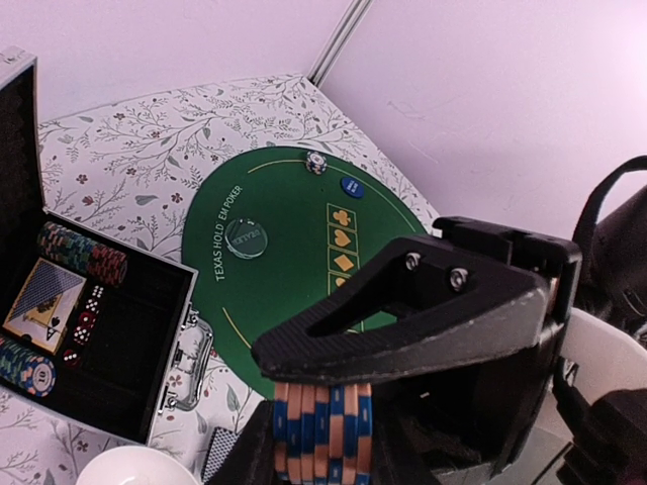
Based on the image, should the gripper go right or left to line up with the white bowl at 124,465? left
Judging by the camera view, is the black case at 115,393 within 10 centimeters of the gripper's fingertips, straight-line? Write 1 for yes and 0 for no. 0
